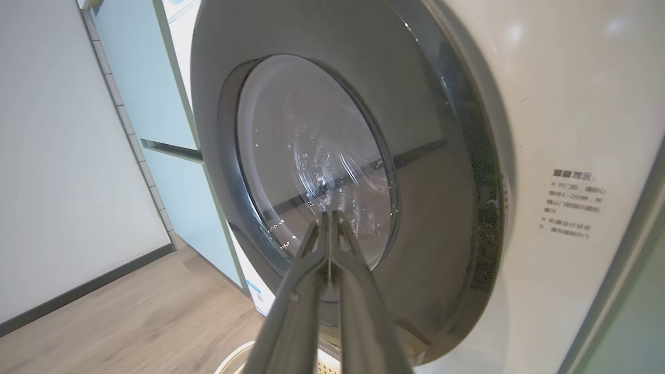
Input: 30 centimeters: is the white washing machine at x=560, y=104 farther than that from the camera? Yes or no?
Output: No
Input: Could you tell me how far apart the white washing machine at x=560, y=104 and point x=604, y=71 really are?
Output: Approximately 2.3 centimeters.
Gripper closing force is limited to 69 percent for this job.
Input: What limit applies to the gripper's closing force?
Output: The gripper's closing force is limited to 69 percent.
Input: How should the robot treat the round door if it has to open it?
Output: Pull it gently by its rim and let it swing on its hinge, without forcing it or scraping the clear window.
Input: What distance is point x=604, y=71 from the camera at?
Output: I'd say 11.9 centimeters.
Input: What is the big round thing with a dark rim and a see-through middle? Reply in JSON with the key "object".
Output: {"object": "washing machine door"}
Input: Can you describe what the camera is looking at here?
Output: A gripper points at the round, dark-rimmed door of a white front-loading washing machine. Pale blue-green cabinet fronts and a light wall are to the left, above a wood-look floor. Part of a pale, round-edged item with holes shows at the bottom, and there is printed text on the right side of the machine.
